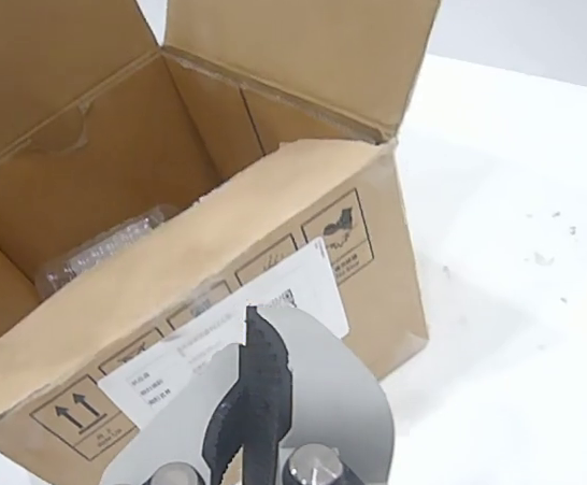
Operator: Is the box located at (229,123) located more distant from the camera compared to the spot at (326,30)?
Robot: Yes.
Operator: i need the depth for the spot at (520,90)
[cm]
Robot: Along the camera's viewing axis, the spot at (520,90) is 53.5cm out.
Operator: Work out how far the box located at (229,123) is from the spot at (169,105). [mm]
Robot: In the real scene, the box located at (229,123) and the spot at (169,105) are separated by 94mm, point to point.
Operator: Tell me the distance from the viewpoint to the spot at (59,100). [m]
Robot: In camera coordinates, the spot at (59,100) has a depth of 0.441m.
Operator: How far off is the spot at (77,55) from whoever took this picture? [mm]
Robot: The depth of the spot at (77,55) is 439mm.
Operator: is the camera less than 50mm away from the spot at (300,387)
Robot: No.
